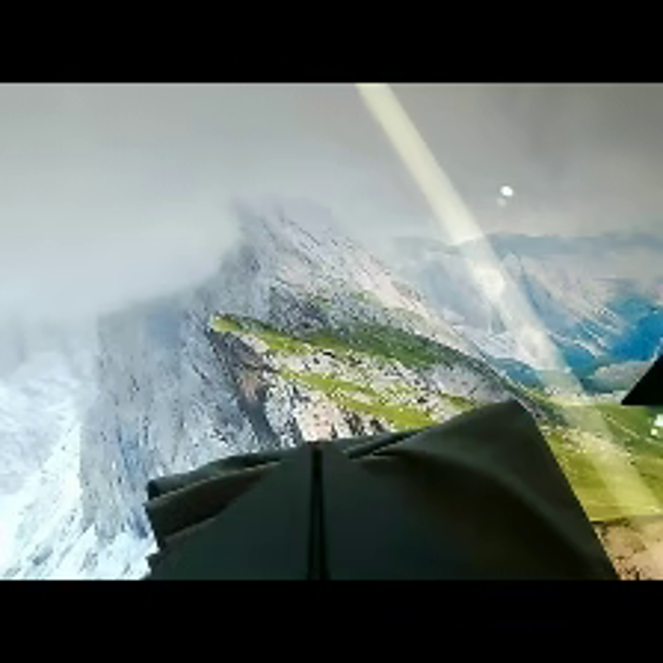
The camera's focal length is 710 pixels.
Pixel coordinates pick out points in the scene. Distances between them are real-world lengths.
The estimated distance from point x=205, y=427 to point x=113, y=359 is 9.3 cm.
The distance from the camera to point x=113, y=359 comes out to 57.3 cm.
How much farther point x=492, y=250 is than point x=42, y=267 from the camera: 10.5 cm.
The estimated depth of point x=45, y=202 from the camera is 62.6 cm.
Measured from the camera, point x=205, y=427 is 56.2 cm away.
